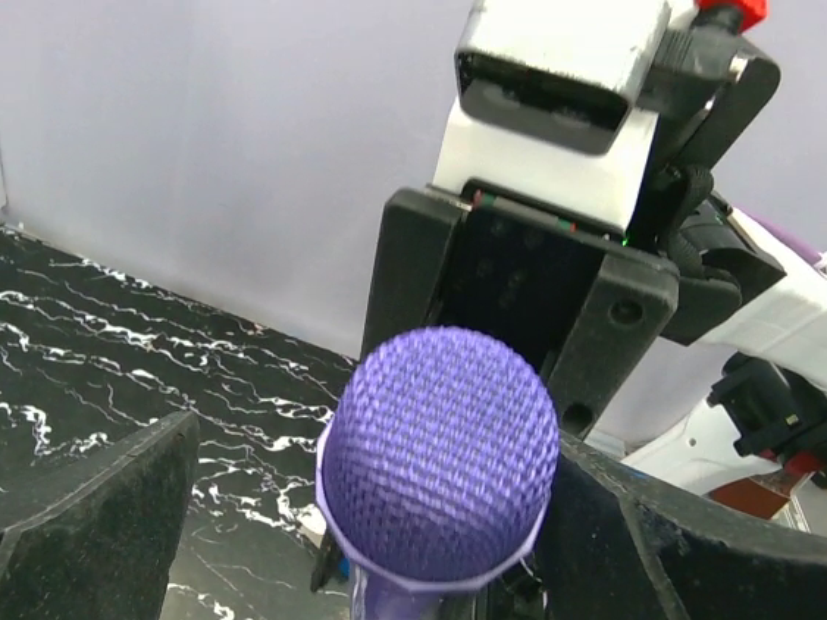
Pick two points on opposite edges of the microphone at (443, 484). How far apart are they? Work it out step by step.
Real size ≈ 5.0 cm
Edge pixels: (400, 335), (474, 591)
Size in pixels = √((474 − 400)² + (591 − 335)²) = 266 px
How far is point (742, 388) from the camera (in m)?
0.450
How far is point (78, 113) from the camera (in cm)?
68.9
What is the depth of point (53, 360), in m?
0.676
